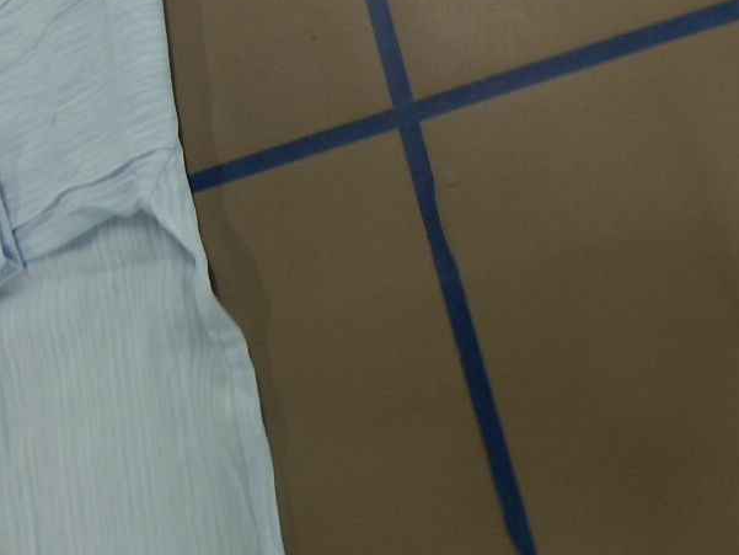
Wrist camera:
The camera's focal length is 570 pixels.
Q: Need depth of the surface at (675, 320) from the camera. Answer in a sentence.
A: The camera sees the surface at (675, 320) at a depth of 23.2 cm.
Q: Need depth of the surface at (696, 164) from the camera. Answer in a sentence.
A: The camera sees the surface at (696, 164) at a depth of 23.5 cm.
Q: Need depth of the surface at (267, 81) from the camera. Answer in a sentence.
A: The camera sees the surface at (267, 81) at a depth of 27.8 cm.
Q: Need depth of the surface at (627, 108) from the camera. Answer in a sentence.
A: The camera sees the surface at (627, 108) at a depth of 24.2 cm.
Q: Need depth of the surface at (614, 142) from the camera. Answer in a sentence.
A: The camera sees the surface at (614, 142) at a depth of 24.2 cm.
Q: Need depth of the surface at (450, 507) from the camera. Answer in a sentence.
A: The camera sees the surface at (450, 507) at a depth of 24.5 cm.
